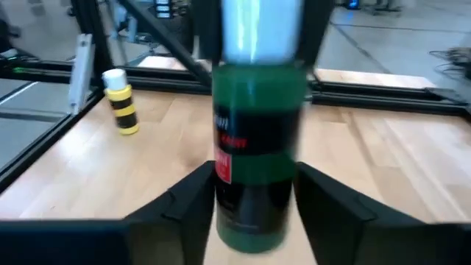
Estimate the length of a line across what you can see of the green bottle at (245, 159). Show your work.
Real span: about 2.9 cm
Edge pixels: (215, 159), (294, 159)
Span in the image = 294 - 215 = 79 px
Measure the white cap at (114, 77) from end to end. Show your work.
Real span: about 3.0 cm
Edge pixels: (114, 68), (114, 90)
Span in the image = 90 - 68 = 22 px
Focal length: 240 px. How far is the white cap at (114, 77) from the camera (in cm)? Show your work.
Distance = focal length * real span / span in the image = 240 * 3.0 / 22 = 32.7 cm
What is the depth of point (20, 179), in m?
0.30
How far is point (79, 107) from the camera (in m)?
0.42
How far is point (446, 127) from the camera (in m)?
0.44
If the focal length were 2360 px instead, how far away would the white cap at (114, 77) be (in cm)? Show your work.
Distance = focal length * real span / span in the image = 2360 * 3.0 / 22 = 321.8 cm
